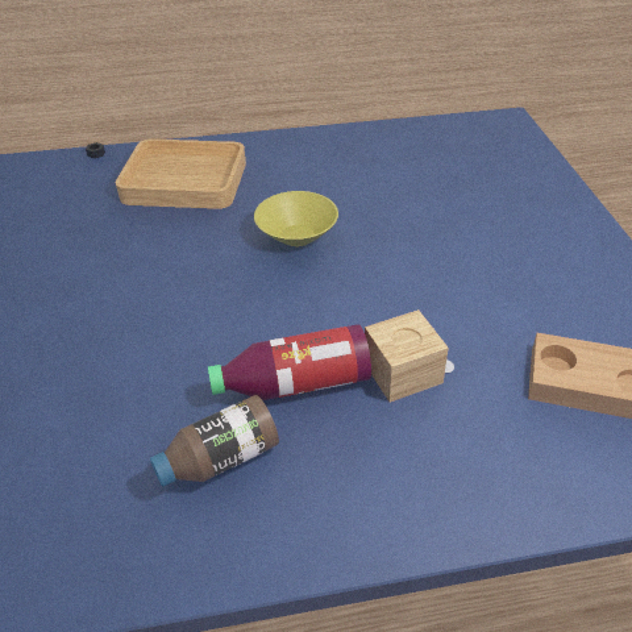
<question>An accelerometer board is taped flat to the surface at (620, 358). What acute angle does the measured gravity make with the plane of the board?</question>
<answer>90°</answer>
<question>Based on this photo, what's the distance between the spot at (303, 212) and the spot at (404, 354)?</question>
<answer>13 inches</answer>
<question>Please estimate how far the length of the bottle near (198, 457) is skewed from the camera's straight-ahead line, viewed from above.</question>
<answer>61°</answer>
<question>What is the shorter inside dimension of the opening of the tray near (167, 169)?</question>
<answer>5 inches</answer>
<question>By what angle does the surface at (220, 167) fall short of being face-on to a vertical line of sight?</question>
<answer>0°</answer>
